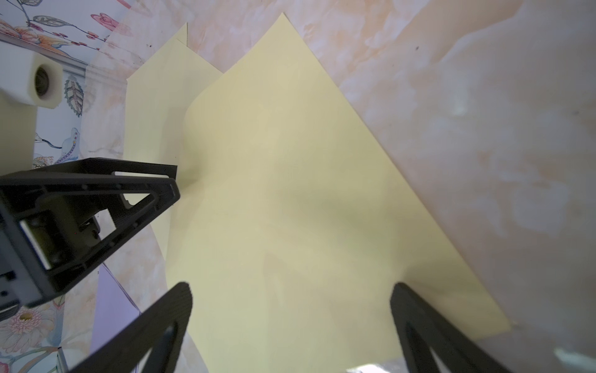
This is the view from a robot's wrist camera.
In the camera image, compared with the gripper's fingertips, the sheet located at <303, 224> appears higher.
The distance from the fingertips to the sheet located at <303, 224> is 42 millimeters.
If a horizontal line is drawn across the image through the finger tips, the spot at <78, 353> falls below it.
